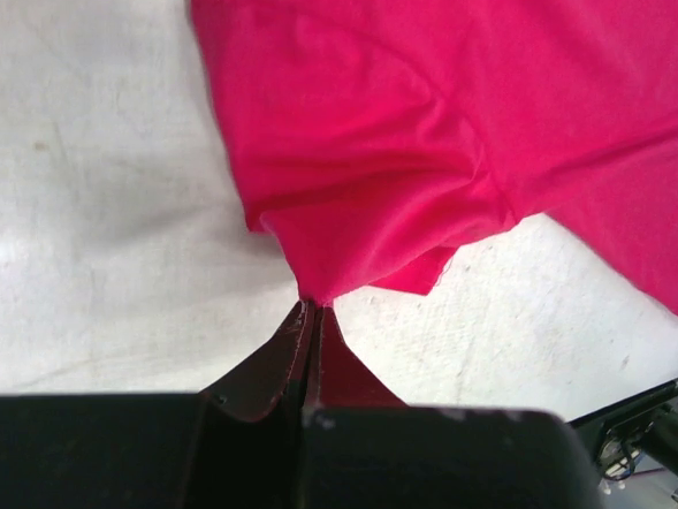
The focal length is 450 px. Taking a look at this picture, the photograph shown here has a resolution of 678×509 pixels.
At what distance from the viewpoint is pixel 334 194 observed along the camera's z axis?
0.21m

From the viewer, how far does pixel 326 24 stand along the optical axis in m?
0.18

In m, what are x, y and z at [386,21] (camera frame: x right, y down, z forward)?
(0.020, -0.099, 0.193)

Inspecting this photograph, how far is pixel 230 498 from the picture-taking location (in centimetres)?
4.7

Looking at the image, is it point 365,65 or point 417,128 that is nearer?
point 365,65

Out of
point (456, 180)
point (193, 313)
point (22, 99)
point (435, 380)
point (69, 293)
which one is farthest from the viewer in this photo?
point (435, 380)

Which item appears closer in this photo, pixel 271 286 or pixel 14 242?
pixel 14 242

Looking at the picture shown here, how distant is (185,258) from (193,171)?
1.51 inches

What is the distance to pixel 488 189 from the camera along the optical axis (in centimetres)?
25.7

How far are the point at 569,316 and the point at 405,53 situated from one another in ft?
0.88

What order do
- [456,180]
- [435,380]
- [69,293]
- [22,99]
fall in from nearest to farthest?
[22,99] → [69,293] → [456,180] → [435,380]

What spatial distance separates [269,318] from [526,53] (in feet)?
0.63

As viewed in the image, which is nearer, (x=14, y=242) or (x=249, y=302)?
(x=14, y=242)

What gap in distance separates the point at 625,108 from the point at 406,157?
0.573 ft

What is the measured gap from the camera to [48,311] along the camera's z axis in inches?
6.96

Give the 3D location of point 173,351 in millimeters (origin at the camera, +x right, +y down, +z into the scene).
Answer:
(-78, 46, 210)

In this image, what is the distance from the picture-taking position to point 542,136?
269mm

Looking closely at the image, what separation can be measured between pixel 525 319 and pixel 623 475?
1.312 ft

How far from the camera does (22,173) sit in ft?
0.51

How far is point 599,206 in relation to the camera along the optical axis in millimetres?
320

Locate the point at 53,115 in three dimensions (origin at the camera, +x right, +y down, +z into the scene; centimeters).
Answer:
(-9.8, -4.8, 15.3)

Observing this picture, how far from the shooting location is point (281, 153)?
0.632 ft

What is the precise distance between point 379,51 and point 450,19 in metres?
0.04
